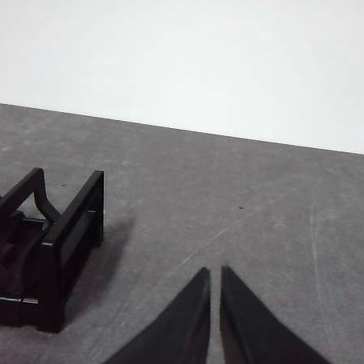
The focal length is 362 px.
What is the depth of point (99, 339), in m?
0.265
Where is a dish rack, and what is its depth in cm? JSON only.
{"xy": [55, 249], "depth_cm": 23.5}
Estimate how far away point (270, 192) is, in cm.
52.9
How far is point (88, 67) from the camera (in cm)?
68.2
